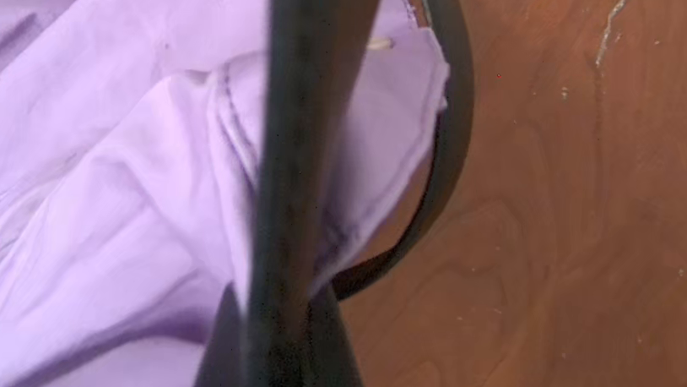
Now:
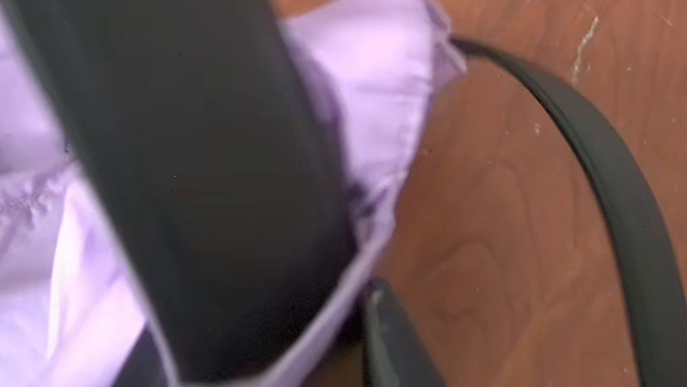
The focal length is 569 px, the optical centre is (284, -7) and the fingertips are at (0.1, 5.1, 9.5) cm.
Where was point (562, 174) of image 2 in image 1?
[587, 140]
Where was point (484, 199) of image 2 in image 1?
[507, 158]
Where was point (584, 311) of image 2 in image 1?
[601, 279]
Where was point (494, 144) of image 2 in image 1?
[520, 104]
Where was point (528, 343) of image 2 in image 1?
[545, 307]
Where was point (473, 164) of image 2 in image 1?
[498, 121]
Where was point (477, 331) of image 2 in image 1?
[495, 290]
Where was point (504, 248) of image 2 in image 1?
[525, 208]
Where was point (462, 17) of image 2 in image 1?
out of view
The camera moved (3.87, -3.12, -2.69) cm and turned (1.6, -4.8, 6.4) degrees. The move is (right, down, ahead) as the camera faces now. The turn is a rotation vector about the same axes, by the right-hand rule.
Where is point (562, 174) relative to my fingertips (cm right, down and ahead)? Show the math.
Match in image 1: (587, 140)
Lens distortion: small
Without the rotation = (587, 140) rotated by (-1.6, 4.8, -6.4) degrees = (670, 126)
Parallax in x = 670 − 562 = 108 px
Pixels from centre = 670 − 284 = 386 px
Depth = (focal length × move right − pixels from centre × move ahead) ÷ parallax = (569 × 3.87 − 386 × (-2.69)) ÷ 108 = (2202.03 − (-1038.34)) ÷ 108 = 3240.37 ÷ 108 = 30.0 cm
Right of the camera ≈ 14.7 cm
Down from the camera ≈ 8.9 cm
Offset = (right, down, depth) − fingertips = (14.7, 8.9, 30.0) − (0.1, 5.1, 9.5) = (14.6, 3.8, 20.5) cm
Is that point where the fingertips would close? no
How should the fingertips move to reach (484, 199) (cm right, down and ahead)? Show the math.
Match in image 1: (507, 158)
Lens distortion: small
Without the rotation = (507, 158) rotated by (-1.6, 4.8, -6.4) degrees = (585, 152)
Parallax in x = 585 − 484 = 101 px
Pixels from centre = 585 − 284 = 301 px
Depth = (focal length × move right − pixels from centre × move ahead) ÷ parallax = (569 × 3.87 − 301 × (-2.69)) ÷ 101 = (2202.03 − (-809.69)) ÷ 101 = 3011.72 ÷ 101 = 29.8 cm
Right of the camera ≈ 10.5 cm
Down from the camera ≈ 10.1 cm
Offset = (right, down, depth) − fingertips = (10.5, 10.1, 29.8) − (0.1, 5.1, 9.5) = (10.4, 5.0, 20.3) cm
Is that point where the fingertips would close? no
